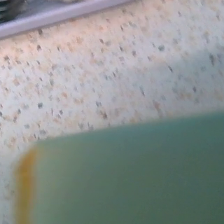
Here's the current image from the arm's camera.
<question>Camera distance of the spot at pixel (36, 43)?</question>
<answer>Roughly 17.8 cm.</answer>
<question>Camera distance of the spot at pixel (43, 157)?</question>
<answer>Roughly 13.6 cm.</answer>
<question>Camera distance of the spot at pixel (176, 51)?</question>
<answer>Roughly 14.6 cm.</answer>
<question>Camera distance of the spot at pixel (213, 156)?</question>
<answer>Roughly 10.3 cm.</answer>
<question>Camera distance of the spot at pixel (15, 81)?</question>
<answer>Roughly 17.0 cm.</answer>
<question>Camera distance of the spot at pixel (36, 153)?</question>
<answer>Roughly 14.0 cm.</answer>
